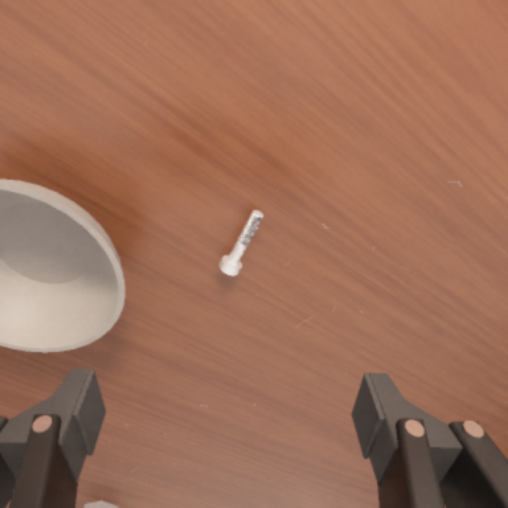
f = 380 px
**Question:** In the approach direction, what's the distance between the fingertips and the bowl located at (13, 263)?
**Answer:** 8.8 centimetres.

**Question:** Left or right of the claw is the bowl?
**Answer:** Left.

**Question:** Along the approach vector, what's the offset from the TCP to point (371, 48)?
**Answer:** 9.5 centimetres.

